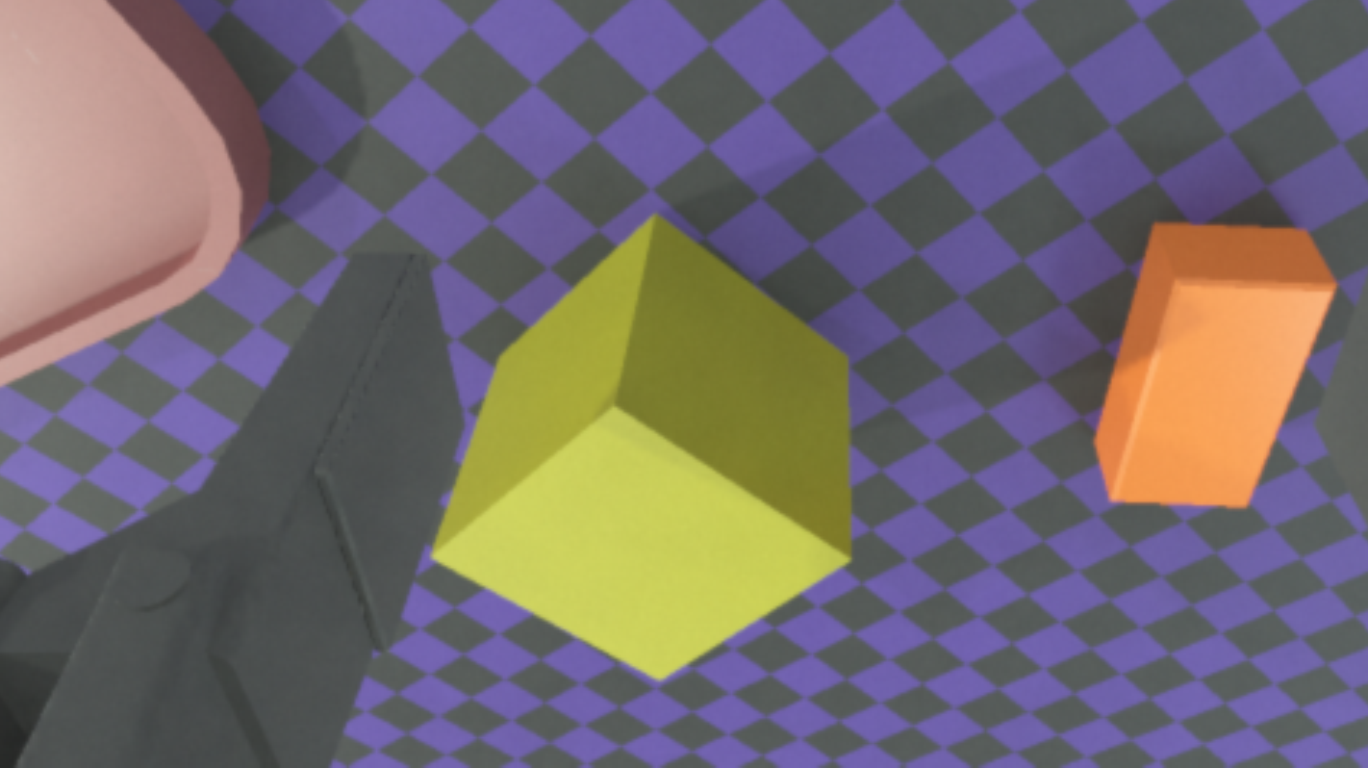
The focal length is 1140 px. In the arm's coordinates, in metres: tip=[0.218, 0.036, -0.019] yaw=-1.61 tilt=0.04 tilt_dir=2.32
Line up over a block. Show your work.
Block: at (1210, 362)
Spot straight below the gripper: (877, 91)
Gap right in the image ≈ 0.049 m
Gap up in the image ≈ -0.036 m
Image right, in the arm's axes = (cos(yaw), sin(yaw)) = (cos(-1.61), sin(-1.61)) = (-0.039, -0.999)
Image up, in the arm's axes = (-sin(yaw), cos(yaw)) = (0.999, -0.039)
Move = gap right × image right + gap up × image up = 0.049 × (-0.039, -0.999) + (-0.036) × (0.999, -0.039) = (-0.038, -0.048) m
Goal = tip + move = (0.218, 0.036) + (-0.038, -0.048) = (0.180, -0.012) m
Length of the move = √((-0.038)² + (-0.048)²) = 0.061 m
Already lined up (within 0.02 m)? 0.061 ≥ 0.02, so no
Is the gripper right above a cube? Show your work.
Cube: at (656, 457)
Spot straight below the gripper: (877, 91)
Gap right in the image ≈ -0.028 m
Gap up in the image ≈ -0.030 m
Image right, in the arm's axes = (cos(yaw), sin(yaw)) = (cos(-1.61), sin(-1.61)) = (-0.039, -0.999)
Image up, in the arm's axes = (-sin(yaw), cos(yaw)) = (0.999, -0.039)
Move = gap right × image right + gap up × image up = -0.028 × (-0.039, -0.999) + (-0.030) × (0.999, -0.039) = (-0.029, 0.029) m
Goal = tip + move = (0.218, 0.036) + (-0.029, 0.029) = (0.189, 0.065) m
Length of the move = √((-0.029)² + 0.029²) = 0.041 m
Lined up (within 0.02 m)? 0.041 ≥ 0.02, so no
